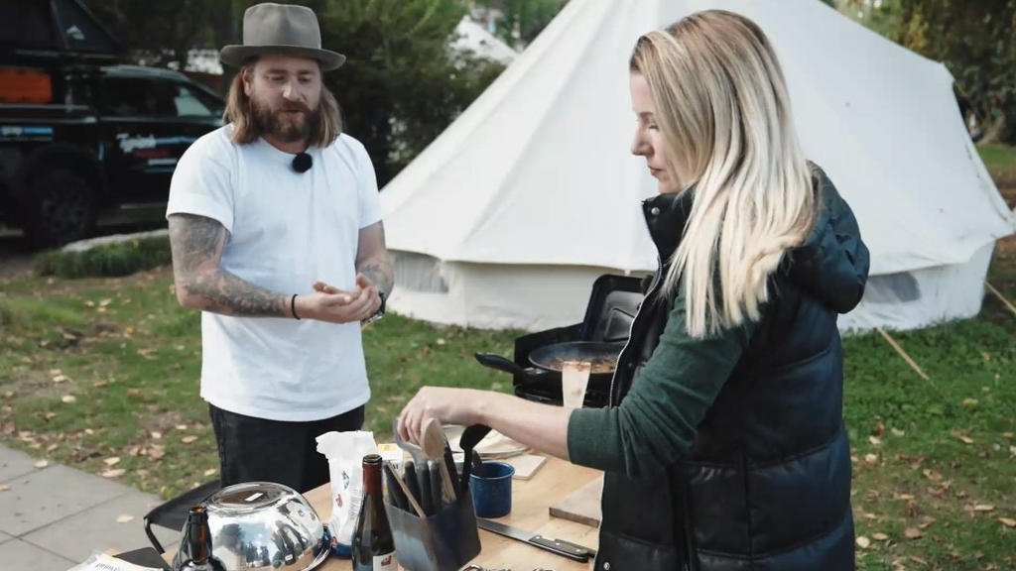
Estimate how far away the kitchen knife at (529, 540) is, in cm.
222.5
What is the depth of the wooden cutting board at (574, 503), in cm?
237.9
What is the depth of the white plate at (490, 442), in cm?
285.0
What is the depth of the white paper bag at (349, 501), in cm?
220.5
